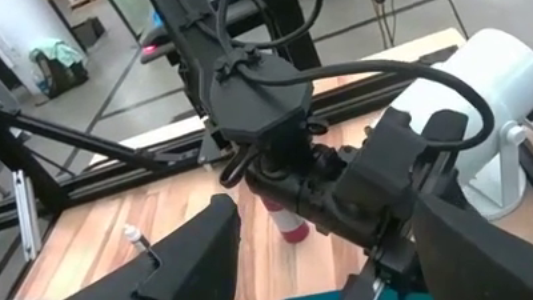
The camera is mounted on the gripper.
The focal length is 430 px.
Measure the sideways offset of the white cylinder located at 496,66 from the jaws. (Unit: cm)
My estimate is 17.8cm right.

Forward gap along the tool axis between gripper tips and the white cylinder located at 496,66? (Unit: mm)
Roughly 288mm.

